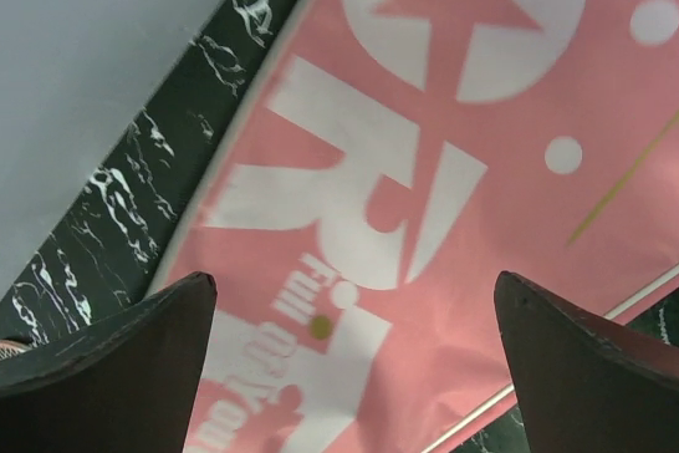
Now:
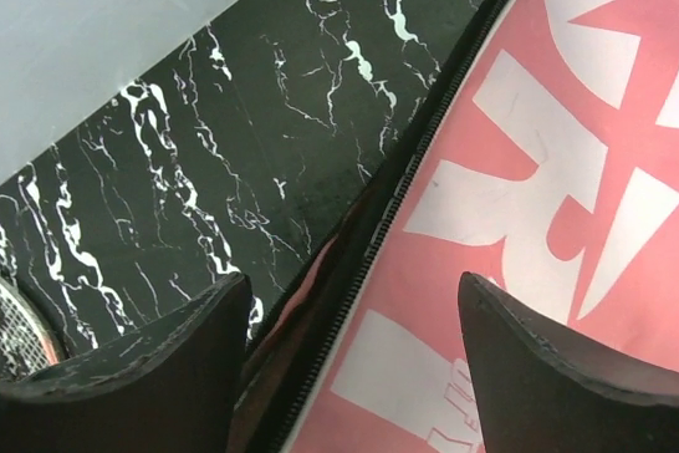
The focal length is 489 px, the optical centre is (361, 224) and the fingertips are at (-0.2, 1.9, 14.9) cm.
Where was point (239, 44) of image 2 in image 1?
[172, 121]
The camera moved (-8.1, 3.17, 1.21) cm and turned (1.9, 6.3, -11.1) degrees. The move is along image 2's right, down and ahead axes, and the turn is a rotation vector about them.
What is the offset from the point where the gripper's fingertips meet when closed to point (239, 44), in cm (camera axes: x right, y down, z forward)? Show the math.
In image 1: (172, 121)
Lens distortion: small
Without the rotation = (172, 121) rotated by (-1.9, -6.3, 11.1) degrees = (133, 92)
Parallax in x = 133 − 239 = -106 px
Pixels from centre = 133 − 361 = -228 px
Depth = (focal length × move right − pixels from centre × move ahead) / parallax = (489 × (-8.1) − (-228) × 1.21) / (-106) = (-3960.9 − (-275.88)) / (-106) = -3685.02 / (-106) = 34.8 cm
Right of the camera ≈ -8.8 cm
Down from the camera ≈ -12.9 cm
Offset = (right, down, depth) − fingertips = (-8.8, -12.9, 34.8) − (-0.2, 1.9, 14.9) = (-8.6, -14.8, 19.9) cm
Between the fingers? no
